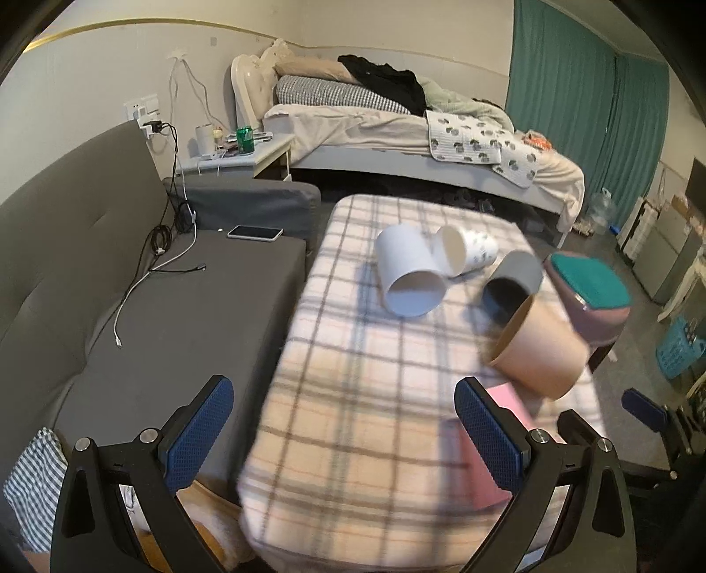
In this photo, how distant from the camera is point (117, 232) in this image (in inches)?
21.15

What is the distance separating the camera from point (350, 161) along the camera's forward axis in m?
1.314

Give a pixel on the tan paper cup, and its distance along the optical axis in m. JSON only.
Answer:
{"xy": [541, 351], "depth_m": 0.200}

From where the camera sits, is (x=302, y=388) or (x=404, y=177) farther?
(x=404, y=177)

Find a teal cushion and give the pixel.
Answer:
[589,286]

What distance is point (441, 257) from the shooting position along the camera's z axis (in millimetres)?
372

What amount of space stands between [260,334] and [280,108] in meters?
1.351

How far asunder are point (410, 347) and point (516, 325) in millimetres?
127

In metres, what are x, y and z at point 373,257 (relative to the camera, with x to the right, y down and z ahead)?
(0.045, -0.066, 0.391)

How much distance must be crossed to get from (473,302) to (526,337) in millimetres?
130

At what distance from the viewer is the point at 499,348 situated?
0.268m

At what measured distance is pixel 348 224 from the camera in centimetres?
45.5

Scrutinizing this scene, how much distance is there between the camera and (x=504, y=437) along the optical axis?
0.215 feet

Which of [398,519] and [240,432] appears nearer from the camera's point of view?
[398,519]

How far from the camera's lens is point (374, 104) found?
1.207 m

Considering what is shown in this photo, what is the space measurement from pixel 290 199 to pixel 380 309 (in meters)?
0.552

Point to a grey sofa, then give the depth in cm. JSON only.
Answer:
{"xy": [146, 317], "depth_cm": 54.5}

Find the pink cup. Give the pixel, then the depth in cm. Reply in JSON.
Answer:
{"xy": [482, 488], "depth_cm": 16.5}

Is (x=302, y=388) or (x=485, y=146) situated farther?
(x=485, y=146)

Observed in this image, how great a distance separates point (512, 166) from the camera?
1140 millimetres

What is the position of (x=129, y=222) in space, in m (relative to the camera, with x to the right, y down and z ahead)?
(-0.608, -0.227, 0.575)
